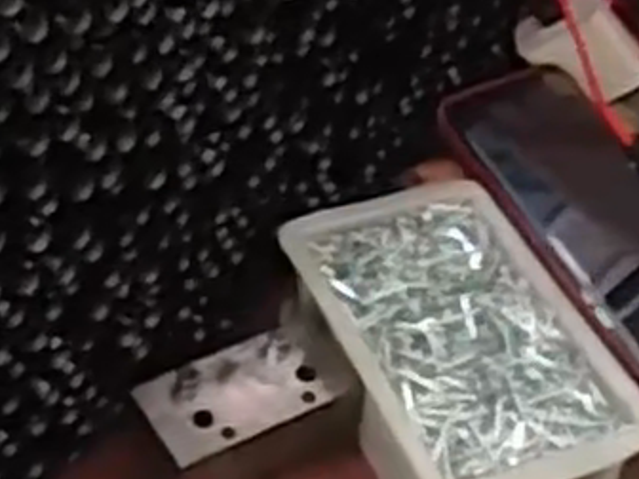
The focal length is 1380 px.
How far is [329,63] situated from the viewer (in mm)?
572

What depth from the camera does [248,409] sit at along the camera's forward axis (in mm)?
520

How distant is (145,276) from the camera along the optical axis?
20.13 inches

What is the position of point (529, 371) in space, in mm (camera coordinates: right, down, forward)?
(79, 49, 529)

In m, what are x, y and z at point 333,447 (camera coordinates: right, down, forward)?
(0.005, 0.081, 0.549)

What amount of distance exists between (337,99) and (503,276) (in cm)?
10.2

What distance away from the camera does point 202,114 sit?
1.660ft

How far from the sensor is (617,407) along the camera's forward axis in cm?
52.0

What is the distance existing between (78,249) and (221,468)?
0.368ft

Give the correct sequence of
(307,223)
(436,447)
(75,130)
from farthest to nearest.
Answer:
(307,223) → (436,447) → (75,130)

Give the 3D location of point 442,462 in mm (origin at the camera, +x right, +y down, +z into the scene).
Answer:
(43, 78, 497)

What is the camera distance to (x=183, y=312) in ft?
1.792

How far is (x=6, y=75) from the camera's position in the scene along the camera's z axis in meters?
0.425

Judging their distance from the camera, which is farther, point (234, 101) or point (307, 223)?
point (307, 223)

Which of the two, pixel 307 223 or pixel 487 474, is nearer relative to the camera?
pixel 487 474

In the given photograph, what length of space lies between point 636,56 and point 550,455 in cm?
25.9

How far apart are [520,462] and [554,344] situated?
58 millimetres

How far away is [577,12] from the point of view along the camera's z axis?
0.670 m

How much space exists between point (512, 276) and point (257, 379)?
0.373 ft

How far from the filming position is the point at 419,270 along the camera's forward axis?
0.563 metres

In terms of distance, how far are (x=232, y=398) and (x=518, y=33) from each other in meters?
0.273

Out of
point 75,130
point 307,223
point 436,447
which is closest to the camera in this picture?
point 75,130

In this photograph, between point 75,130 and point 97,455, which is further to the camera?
point 97,455
